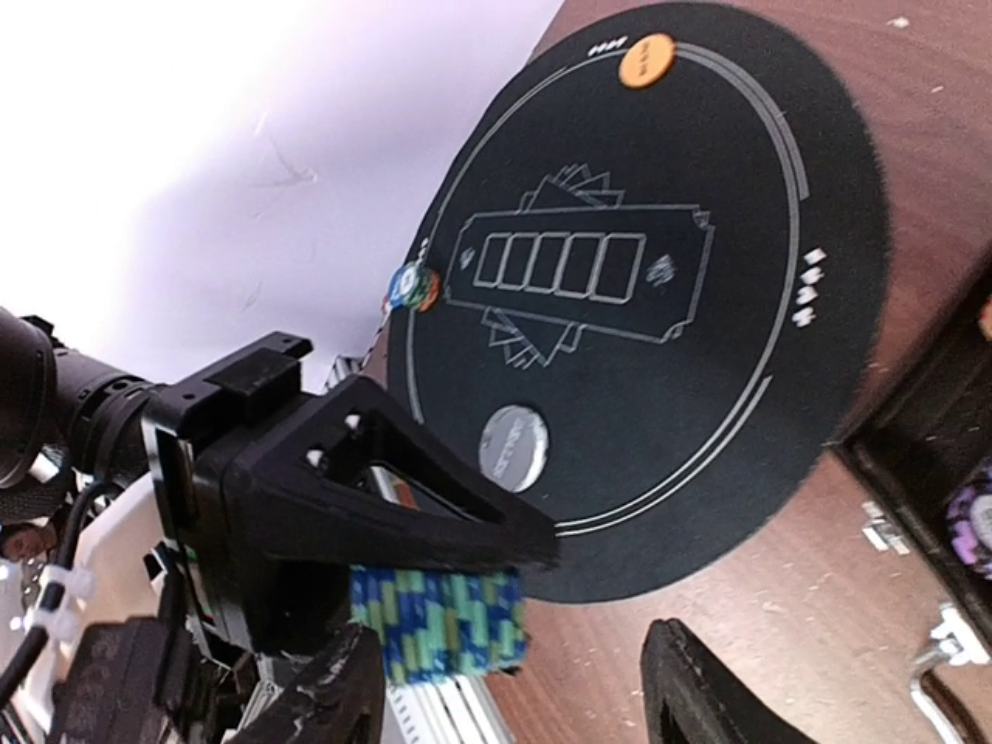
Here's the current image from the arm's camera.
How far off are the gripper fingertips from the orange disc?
Roughly 0.398 m.
